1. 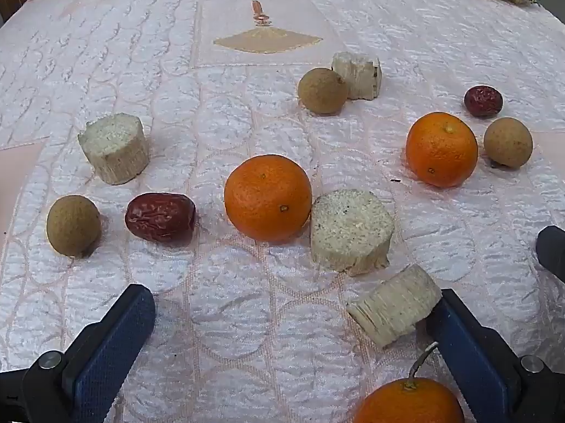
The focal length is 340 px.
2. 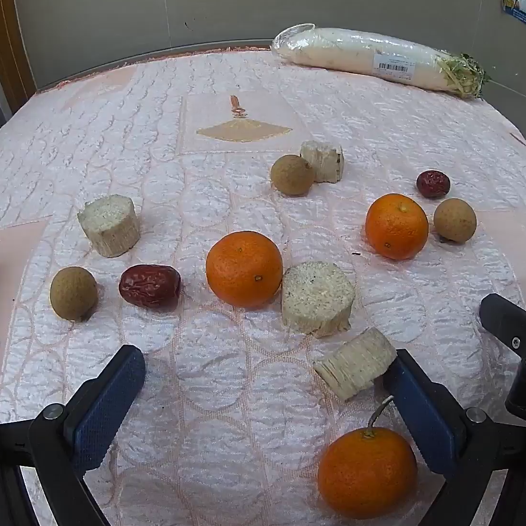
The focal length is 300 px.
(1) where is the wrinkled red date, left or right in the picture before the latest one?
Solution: Left.
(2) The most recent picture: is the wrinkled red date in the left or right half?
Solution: Left.
